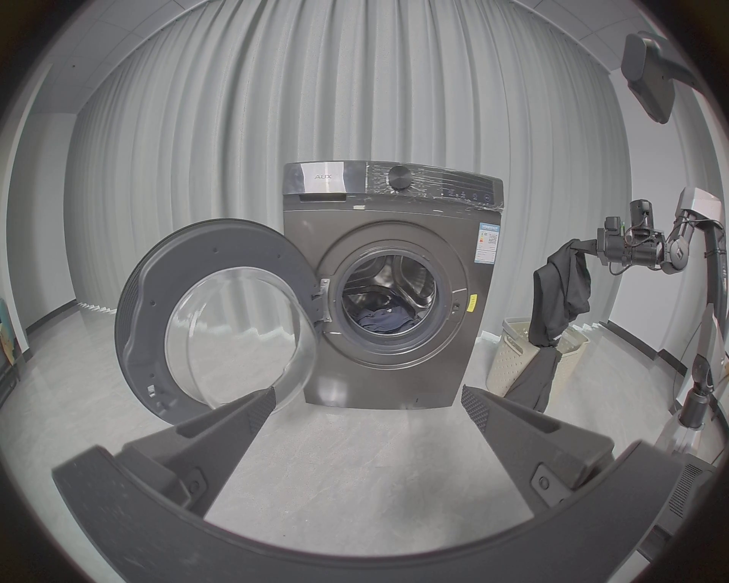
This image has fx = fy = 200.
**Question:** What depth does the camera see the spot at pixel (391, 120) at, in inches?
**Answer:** 31.0 inches

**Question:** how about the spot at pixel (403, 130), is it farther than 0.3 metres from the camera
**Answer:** yes

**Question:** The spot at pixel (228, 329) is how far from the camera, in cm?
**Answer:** 32.5 centimetres

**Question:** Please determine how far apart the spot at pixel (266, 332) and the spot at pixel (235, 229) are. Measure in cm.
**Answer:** 22.3 centimetres

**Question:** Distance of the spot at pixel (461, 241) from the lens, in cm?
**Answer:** 48.1 centimetres

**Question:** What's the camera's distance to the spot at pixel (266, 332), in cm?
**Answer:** 39.9 centimetres

